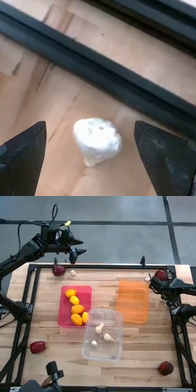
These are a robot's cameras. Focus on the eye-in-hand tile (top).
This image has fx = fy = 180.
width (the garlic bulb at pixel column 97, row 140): 1.2 in.
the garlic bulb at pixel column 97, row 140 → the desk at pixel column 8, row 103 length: 3.1 in.
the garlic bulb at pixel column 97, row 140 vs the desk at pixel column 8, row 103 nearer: The garlic bulb.
